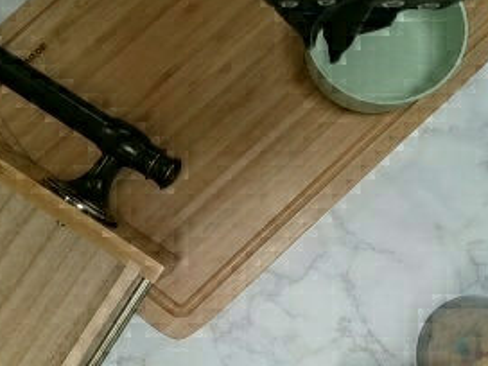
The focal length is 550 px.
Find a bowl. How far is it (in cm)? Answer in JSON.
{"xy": [404, 61], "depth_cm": 44.1}
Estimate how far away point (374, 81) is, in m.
0.440
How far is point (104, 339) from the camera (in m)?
0.343
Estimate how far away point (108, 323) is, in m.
0.332
